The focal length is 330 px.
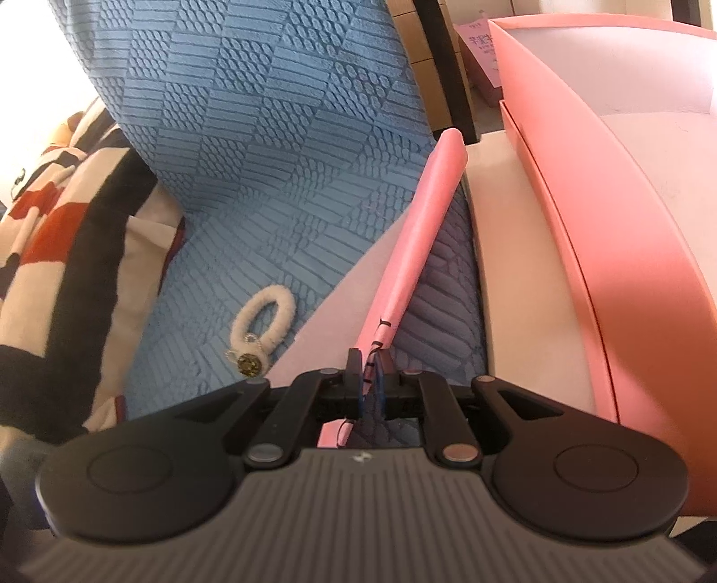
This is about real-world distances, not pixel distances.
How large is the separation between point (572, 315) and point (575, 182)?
0.09 meters

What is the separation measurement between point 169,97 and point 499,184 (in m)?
0.36

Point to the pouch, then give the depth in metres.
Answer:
(421, 238), 0.160 metres

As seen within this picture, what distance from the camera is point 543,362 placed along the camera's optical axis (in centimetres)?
17.1

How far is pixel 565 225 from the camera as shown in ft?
0.55

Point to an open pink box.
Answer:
(628, 233)

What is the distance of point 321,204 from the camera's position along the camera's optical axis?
32.3 centimetres

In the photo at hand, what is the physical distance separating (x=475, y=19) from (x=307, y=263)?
3.468ft

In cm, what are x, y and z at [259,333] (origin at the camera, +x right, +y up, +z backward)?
(-8.6, -4.1, -26.3)

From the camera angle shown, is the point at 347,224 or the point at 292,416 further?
the point at 347,224

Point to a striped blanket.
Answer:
[58, 242]

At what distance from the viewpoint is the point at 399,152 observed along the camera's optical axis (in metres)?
0.31

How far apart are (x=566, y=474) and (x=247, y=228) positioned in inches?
14.44

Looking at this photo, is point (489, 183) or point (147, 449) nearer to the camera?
point (147, 449)

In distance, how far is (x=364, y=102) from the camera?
0.913 feet

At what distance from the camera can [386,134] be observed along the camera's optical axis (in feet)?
1.01

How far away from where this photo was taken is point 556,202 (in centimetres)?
17.6

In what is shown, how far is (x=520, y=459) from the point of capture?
0.171 ft

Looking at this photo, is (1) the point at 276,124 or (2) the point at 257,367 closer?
(2) the point at 257,367

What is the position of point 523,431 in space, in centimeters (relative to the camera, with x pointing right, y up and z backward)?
(3.4, -3.2, -6.1)
